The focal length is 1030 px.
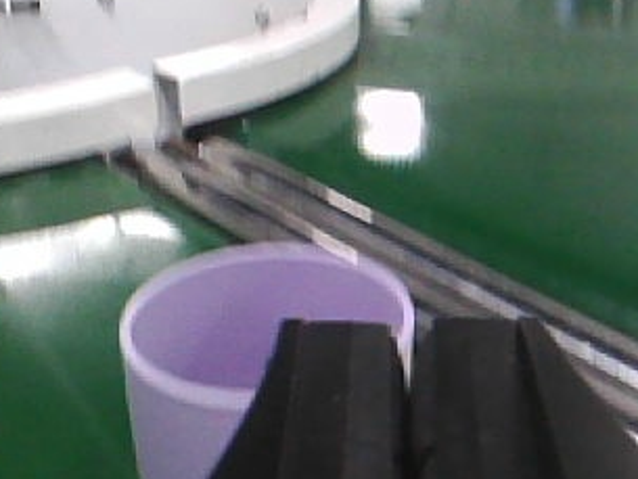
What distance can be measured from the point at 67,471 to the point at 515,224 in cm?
27.5

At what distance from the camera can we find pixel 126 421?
0.416 metres

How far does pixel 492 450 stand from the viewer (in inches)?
3.80

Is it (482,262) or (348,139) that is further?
(348,139)

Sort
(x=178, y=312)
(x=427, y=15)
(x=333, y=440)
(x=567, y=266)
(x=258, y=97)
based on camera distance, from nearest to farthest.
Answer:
(x=333, y=440) < (x=178, y=312) < (x=567, y=266) < (x=258, y=97) < (x=427, y=15)

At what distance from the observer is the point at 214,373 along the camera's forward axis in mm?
321

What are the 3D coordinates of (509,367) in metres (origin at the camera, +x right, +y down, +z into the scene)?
(0.020, 0.013, 0.109)

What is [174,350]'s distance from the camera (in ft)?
1.012

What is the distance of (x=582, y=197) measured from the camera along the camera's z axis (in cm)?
58.8

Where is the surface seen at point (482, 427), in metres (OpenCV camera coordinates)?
(0.015, 0.018, 0.099)

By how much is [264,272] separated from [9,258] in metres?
0.263

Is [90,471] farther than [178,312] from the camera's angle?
Yes

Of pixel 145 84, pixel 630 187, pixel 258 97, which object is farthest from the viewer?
pixel 258 97

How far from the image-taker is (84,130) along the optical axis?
25.39 inches

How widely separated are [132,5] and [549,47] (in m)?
0.481

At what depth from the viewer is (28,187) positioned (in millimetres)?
624

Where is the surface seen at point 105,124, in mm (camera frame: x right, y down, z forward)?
(-132, -72, 652)

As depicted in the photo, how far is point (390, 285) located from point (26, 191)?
1.228ft

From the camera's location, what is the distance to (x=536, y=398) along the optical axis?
102mm

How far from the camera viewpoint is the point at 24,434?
1.351ft

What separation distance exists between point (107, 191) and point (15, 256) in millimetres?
86

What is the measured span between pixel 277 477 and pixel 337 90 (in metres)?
0.689
